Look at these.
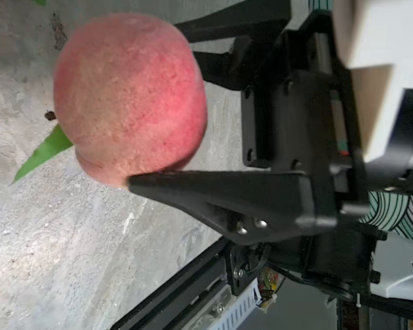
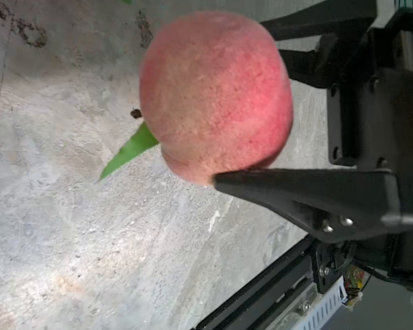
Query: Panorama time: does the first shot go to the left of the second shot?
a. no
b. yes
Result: a. no
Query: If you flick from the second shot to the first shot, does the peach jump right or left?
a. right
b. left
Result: b. left
